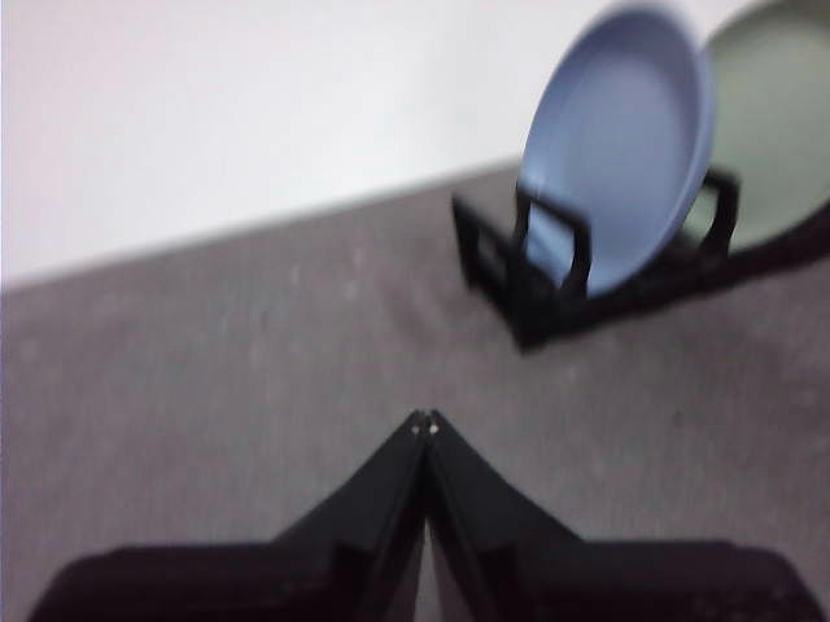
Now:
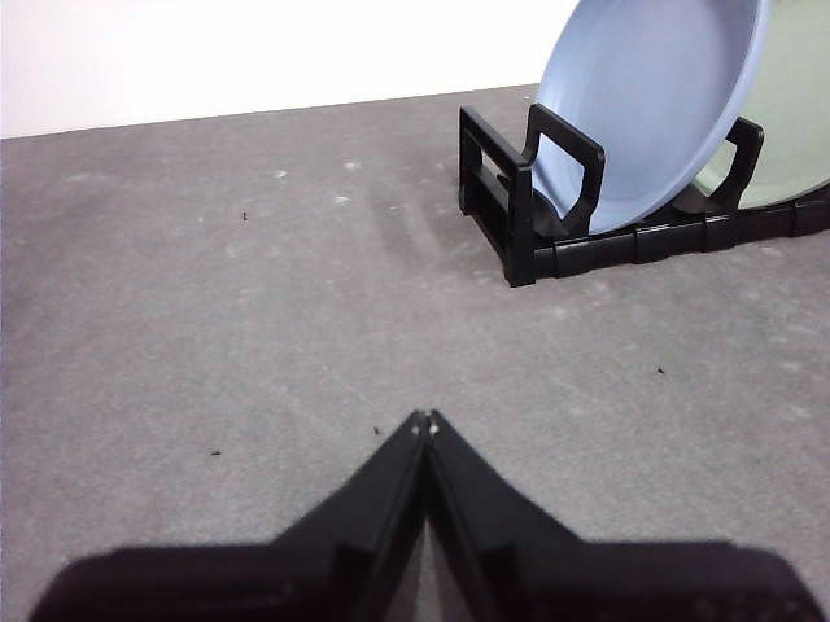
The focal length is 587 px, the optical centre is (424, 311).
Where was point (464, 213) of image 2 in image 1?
[469, 288]
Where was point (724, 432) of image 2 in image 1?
[749, 471]
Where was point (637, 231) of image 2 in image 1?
[634, 287]
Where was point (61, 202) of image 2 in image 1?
[93, 327]
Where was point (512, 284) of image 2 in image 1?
[523, 349]
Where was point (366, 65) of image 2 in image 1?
[364, 166]
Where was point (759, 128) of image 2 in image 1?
[734, 175]
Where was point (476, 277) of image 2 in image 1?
[487, 348]
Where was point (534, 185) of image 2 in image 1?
[531, 255]
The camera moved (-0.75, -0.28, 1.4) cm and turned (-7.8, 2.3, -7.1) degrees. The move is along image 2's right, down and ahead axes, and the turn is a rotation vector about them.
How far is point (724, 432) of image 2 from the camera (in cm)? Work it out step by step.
Match in image 1: (749, 471)
Lens distortion: small
Corrected for the turn = (749, 471) rotated by (7.8, -2.3, 7.1) degrees = (693, 421)
Shift in x = 693 - 724 = -31 px
Pixels from centre = 693 - 424 = 269 px
Depth = (focal length * move right - pixels from centre * move ahead) / shift = (587 * (-0.75) - 269 * 1.4) / (-31) = (-440.25 - 376.6) / (-31) = -816.85 / (-31) = 26.4 cm
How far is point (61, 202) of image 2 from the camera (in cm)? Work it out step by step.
Match in image 1: (93, 327)
Lens distortion: small
Corrected for the turn = (93, 327) rotated by (7.8, -2.3, 7.1) degrees = (63, 202)
Shift in x = 63 - 61 = 2 px, too small to triangulate
Depth: about 49.2 cm
